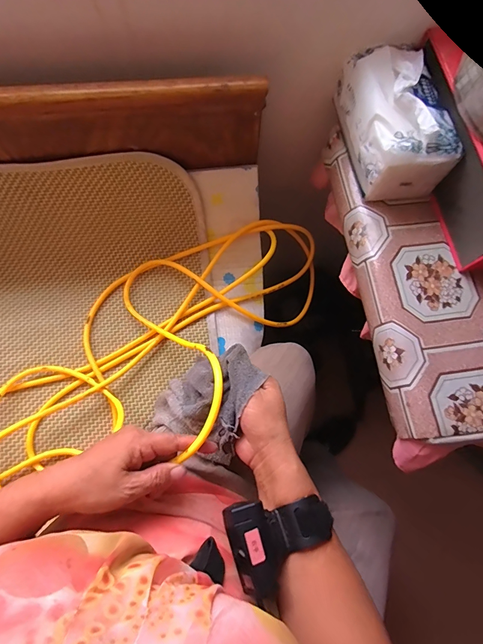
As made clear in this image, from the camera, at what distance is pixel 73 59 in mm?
430

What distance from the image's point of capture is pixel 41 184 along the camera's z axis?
0.46 meters

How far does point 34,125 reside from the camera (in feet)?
1.30

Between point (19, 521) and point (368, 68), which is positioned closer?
point (19, 521)

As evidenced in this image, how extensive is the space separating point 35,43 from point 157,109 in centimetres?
17.4

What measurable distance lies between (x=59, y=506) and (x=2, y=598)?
9.0 cm

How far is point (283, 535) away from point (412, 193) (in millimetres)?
405

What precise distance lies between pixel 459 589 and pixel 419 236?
4.009 feet

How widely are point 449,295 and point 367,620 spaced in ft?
1.06

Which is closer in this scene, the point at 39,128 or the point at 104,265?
the point at 39,128

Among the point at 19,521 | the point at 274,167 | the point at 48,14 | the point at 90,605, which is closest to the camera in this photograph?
the point at 90,605

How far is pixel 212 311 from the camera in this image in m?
0.53

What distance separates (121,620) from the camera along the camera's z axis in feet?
0.62

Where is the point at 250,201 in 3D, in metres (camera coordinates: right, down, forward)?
(0.013, -0.183, 0.511)

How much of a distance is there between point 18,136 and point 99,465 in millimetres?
398

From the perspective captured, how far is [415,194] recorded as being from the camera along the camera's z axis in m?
0.42

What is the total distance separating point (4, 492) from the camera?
11.04 inches

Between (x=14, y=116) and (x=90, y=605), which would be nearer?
(x=90, y=605)

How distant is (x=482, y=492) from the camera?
0.99m

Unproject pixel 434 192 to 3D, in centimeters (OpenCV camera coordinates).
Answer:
(23.7, -15.9, 41.4)

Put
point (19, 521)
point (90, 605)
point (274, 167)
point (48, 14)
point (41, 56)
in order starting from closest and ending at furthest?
point (90, 605) → point (19, 521) → point (48, 14) → point (41, 56) → point (274, 167)

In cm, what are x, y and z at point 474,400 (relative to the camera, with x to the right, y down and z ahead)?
(24.4, 8.3, 35.2)

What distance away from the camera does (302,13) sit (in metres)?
0.38
